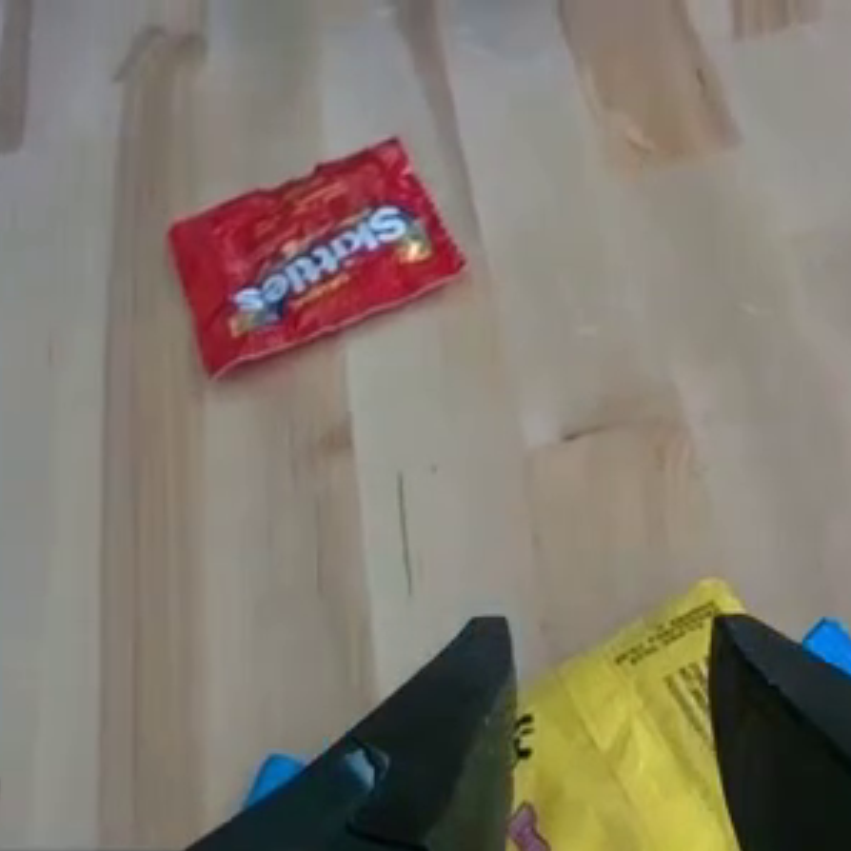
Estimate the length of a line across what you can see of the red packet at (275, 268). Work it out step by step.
Actual span ~ 8.2 cm
Edges: (189, 303), (433, 205)
Span in pixels = sqrt((433 - 189)**2 + (303 - 205)**2) = 263 px
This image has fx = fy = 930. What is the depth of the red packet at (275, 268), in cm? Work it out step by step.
Distance = focal length * actual span / span in pixels = 930 * 8.2 / 263 = 29.0 cm
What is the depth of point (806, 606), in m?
0.217
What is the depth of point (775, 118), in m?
0.292
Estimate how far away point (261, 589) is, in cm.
24.1
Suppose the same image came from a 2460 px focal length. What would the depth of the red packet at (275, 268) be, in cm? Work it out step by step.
Distance = focal length * actual span / span in pixels = 2460 * 8.2 / 263 = 76.7 cm
